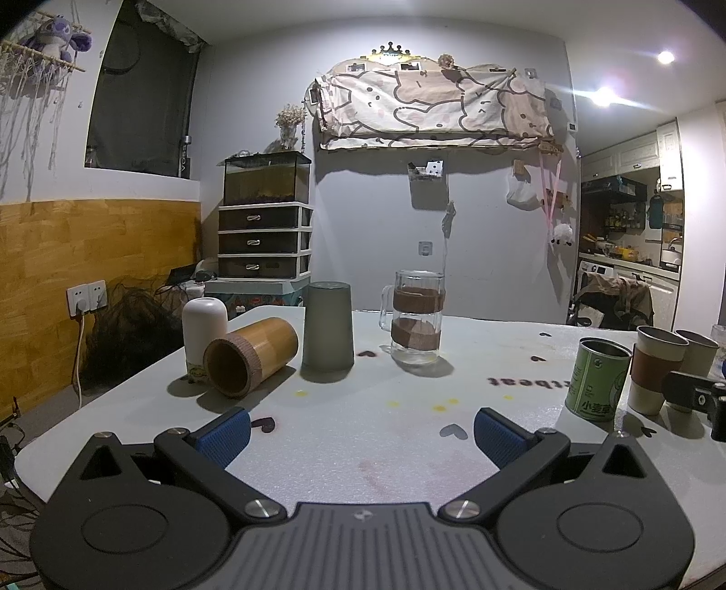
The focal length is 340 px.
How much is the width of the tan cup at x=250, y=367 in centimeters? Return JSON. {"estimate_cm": 6}
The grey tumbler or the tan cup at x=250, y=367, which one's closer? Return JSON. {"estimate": "tan cup"}
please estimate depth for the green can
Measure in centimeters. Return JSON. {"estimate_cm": 30}
